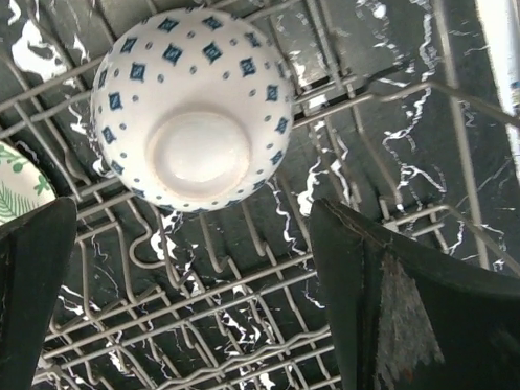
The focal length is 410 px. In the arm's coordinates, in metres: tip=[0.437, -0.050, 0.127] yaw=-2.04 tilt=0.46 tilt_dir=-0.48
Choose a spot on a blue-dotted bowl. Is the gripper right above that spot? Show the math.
Blue-dotted bowl: pixel (190, 123)
Going straight down, the gripper lands at: (194, 153)
Gap right in the picture ≈ -0.001 m
Gap up in the picture ≈ 0.015 m
Picture right, in the arm's axes = (cos(yaw), sin(yaw)) = (cos(-2.04), sin(-2.04)) = (-0.452, -0.892)
Picture up, in the arm's axes = (-sin(yaw), cos(yaw)) = (0.892, -0.452)
Move = gap right · picture right + gap up · picture up = -0.001 · (-0.452, -0.892) + 0.015 · (0.892, -0.452) = (0.014, -0.006) m
Target = tip + move = (0.437, -0.050) + (0.014, -0.006) = (0.451, -0.056) m
Distance to move = √(0.014² + (-0.006)²) = 0.015 m
Lined up (within 0.02 m)? 0.015 < 0.02, so yes
